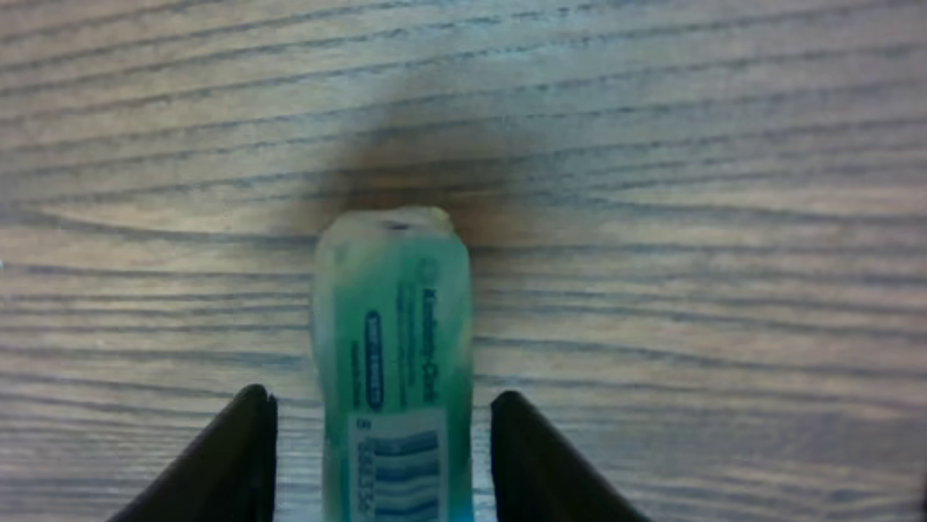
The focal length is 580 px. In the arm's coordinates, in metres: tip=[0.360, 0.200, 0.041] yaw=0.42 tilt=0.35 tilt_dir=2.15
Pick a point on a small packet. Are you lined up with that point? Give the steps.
Small packet: at (391, 273)
Going straight down, the gripper lands at: (399, 418)
Offset right in the image ~ 0.000 m
Offset up in the image ~ 0.027 m
Image right, in the arm's axes = (cos(yaw), sin(yaw)) = (cos(0.42), sin(0.42)) = (0.913, 0.408)
Image up, in the arm's axes = (-sin(yaw), cos(yaw)) = (-0.408, 0.913)
Move = offset right * image right + offset up * image up = 0.000 * (0.913, 0.408) + 0.027 * (-0.408, 0.913) = (-0.011, 0.025) m
New position = tip + move = (0.360, 0.200) + (-0.011, 0.025) = (0.349, 0.225) m
Distance to move = sqrt((-0.011)**2 + 0.025**2) = 0.027 m
Lined up (within 0.02 m)? 0.027 >= 0.02, so no
